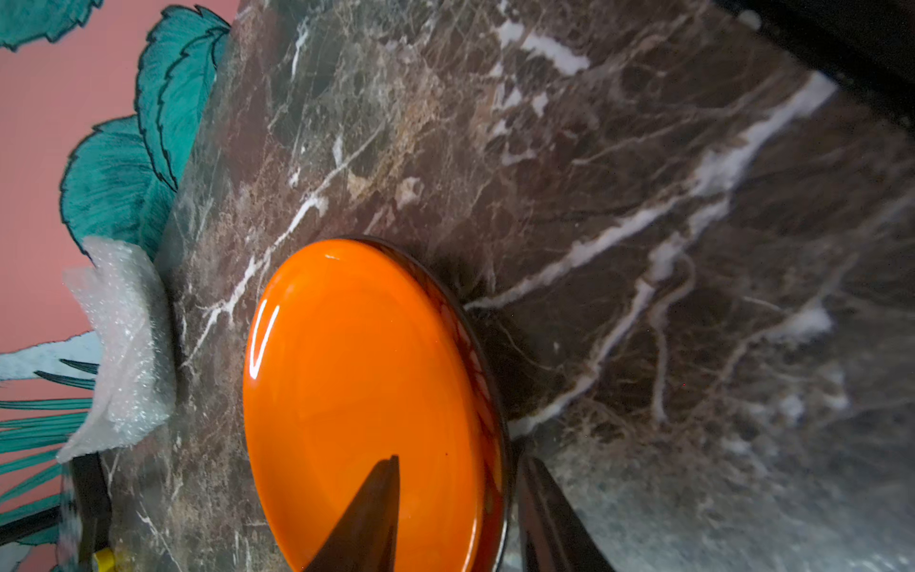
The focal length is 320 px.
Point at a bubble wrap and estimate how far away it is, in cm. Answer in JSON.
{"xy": [119, 292], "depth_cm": 28.6}
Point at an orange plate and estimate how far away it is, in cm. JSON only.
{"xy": [357, 384], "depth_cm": 15.0}
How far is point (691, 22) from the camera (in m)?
0.088
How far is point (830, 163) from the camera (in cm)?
7.4
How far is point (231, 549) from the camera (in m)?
0.254
